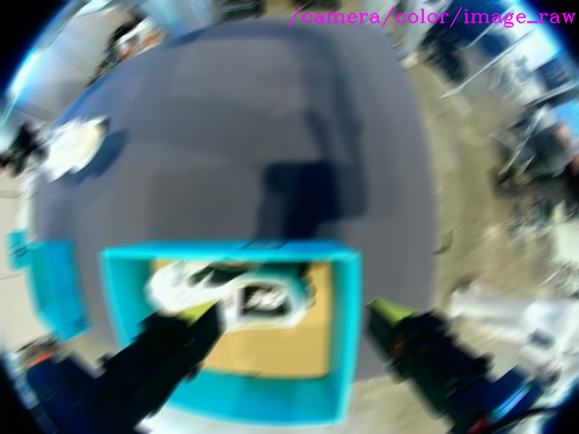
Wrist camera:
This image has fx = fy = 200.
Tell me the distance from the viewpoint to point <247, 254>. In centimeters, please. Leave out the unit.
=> 21.0
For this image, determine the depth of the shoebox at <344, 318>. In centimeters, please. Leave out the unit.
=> 23.9
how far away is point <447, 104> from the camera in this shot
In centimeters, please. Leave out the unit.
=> 114.7
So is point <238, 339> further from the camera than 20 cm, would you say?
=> yes
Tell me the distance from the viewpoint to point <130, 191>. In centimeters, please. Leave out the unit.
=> 36.2
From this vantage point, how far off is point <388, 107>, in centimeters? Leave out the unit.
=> 35.9
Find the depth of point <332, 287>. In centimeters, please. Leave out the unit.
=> 32.6
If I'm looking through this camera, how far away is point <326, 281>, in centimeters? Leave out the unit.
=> 34.3
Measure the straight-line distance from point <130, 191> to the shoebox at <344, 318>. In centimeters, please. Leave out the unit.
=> 49.6
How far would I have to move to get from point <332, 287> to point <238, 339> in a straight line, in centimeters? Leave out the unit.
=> 21.1
